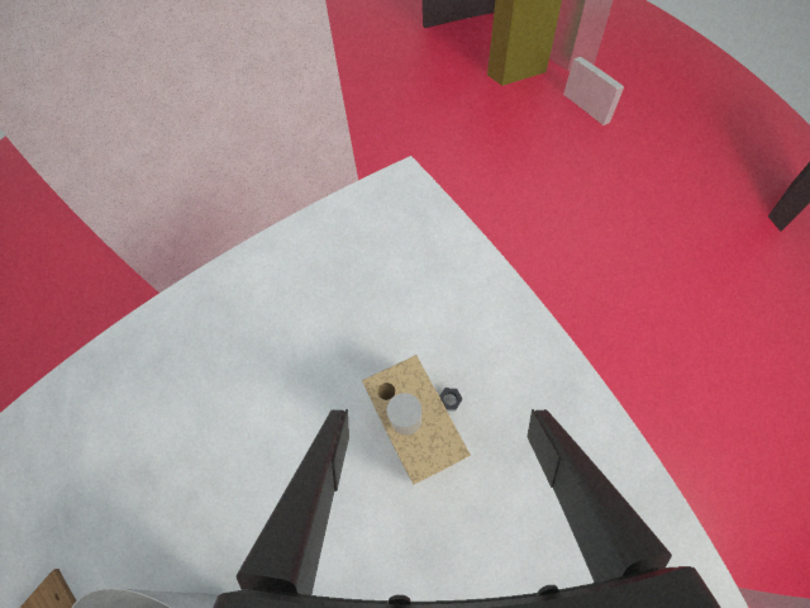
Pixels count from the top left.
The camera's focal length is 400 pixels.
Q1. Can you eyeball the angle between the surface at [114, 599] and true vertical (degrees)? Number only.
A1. 12

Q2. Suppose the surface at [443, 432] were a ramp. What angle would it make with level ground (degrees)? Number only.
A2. 0

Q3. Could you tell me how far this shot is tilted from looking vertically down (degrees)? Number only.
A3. 26

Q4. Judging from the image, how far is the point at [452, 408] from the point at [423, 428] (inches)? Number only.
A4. 2.4

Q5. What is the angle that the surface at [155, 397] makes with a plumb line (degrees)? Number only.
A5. 90

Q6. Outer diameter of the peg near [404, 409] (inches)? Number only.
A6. 0.9

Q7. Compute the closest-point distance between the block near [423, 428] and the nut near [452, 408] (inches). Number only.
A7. 0.2

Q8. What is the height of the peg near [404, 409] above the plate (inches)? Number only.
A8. 1.8

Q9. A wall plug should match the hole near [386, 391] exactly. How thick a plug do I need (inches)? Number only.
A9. 0.6

